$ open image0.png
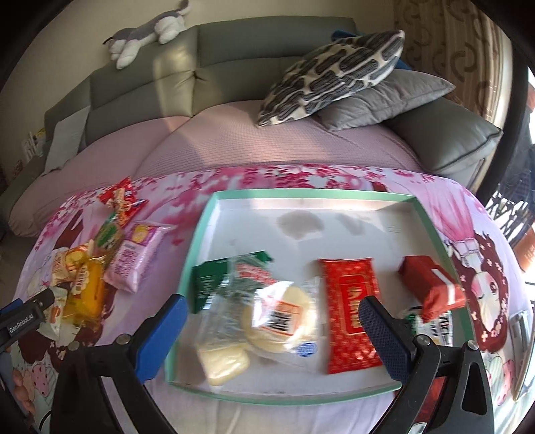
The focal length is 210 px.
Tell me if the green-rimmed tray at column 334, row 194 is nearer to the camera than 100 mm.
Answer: no
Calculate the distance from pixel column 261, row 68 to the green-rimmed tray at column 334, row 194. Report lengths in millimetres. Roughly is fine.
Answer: 766 mm
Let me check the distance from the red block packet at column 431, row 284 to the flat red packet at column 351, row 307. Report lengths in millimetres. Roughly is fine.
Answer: 81 mm
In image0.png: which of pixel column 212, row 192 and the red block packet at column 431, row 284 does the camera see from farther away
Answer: pixel column 212, row 192
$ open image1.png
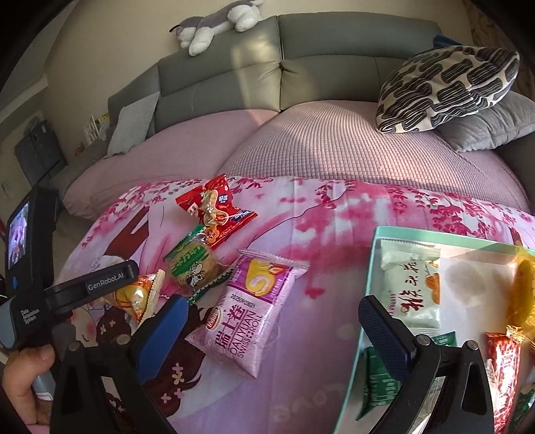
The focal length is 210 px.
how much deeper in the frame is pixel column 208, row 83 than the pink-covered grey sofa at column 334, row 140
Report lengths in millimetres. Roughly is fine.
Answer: 411 mm
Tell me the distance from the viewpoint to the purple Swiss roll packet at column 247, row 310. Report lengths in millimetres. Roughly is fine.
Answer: 141 mm
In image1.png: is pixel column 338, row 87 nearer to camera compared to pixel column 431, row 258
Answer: no
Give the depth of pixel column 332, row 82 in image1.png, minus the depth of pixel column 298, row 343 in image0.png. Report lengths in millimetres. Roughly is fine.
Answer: 451 mm
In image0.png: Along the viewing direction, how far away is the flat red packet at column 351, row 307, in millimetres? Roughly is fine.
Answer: 170 mm
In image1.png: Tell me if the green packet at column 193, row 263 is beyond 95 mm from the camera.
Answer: yes
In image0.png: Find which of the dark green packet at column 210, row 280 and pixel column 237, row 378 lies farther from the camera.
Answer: the dark green packet at column 210, row 280
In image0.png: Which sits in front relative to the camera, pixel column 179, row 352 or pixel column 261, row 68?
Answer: pixel column 179, row 352
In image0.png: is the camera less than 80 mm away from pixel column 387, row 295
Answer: no
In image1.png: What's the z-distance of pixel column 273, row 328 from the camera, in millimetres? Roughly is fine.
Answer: 156 mm
